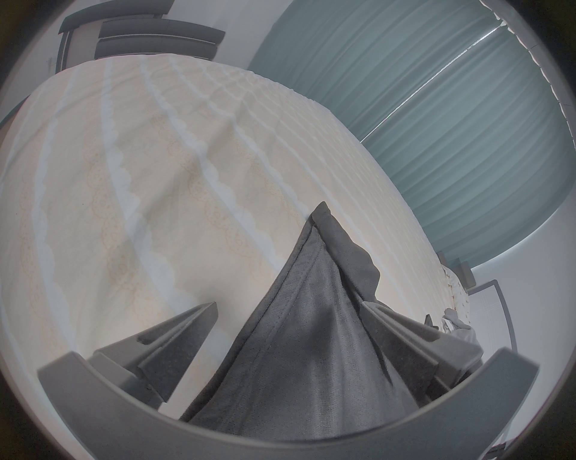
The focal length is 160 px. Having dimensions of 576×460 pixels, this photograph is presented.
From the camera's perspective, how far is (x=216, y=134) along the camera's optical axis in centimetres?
15.9

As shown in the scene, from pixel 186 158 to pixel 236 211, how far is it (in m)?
0.072

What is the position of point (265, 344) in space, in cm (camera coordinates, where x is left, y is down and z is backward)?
(1.5, 7.8, -9.1)

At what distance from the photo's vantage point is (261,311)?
0.340 feet

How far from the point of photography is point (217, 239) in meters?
0.111

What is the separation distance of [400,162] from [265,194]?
1.460 meters

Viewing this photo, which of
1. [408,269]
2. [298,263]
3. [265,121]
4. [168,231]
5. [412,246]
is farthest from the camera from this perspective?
[412,246]

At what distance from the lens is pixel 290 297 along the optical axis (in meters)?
0.119

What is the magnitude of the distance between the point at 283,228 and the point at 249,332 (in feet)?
0.316

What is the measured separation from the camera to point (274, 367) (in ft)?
0.278

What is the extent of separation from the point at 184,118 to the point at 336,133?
589 mm

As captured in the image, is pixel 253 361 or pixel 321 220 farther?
pixel 321 220

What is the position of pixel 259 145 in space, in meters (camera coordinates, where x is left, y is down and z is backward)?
(0.038, -0.118, -0.198)

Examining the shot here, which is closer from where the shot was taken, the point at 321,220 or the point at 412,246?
the point at 321,220

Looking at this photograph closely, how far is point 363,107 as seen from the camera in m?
1.032

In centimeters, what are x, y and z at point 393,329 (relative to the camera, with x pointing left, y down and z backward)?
(-5.0, 4.7, -5.7)

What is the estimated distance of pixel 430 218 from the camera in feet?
3.701

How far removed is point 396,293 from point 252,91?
0.557 metres

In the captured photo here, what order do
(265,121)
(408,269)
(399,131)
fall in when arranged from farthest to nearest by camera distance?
(399,131), (408,269), (265,121)

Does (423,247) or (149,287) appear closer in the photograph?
(149,287)

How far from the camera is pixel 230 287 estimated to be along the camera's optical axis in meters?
0.101

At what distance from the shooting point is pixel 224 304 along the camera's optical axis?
9.3cm

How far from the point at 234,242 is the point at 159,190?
0.073 metres
